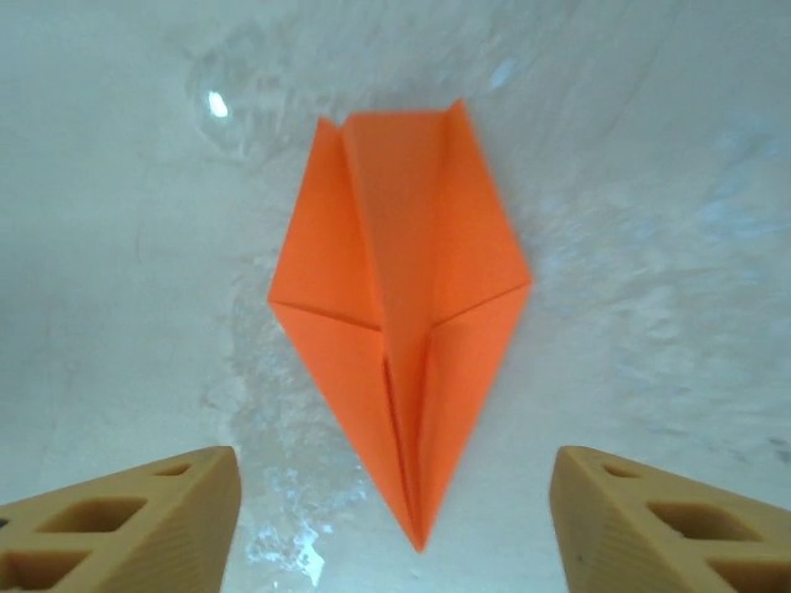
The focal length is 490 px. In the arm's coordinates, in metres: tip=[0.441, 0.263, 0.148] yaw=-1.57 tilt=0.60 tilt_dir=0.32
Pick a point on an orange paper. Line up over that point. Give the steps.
Orange paper: pixel (402, 281)
Spot straight below the gripper: (458, 395)
Offset right in the image ≈ -0.023 m
Offset up in the image ≈ 0.051 m
Image right, in the arm's axes = (cos(yaw), sin(yaw)) = (cos(-1.57), sin(-1.57)) = (0.001, -1.000)
Image up, in the arm's axes = (-sin(yaw), cos(yaw)) = (1.000, 0.001)
Move = offset right * image right + offset up * image up = -0.023 * (0.001, -1.000) + 0.051 * (1.000, 0.001) = (0.051, 0.023) m
Goal = tip + move = (0.441, 0.263) + (0.051, 0.023) = (0.492, 0.286) m
Length of the move = sqrt(0.051^2 + 0.023^2) = 0.056 m
Lined up to begin with (within 0.02 m)? 0.056 >= 0.02, so no
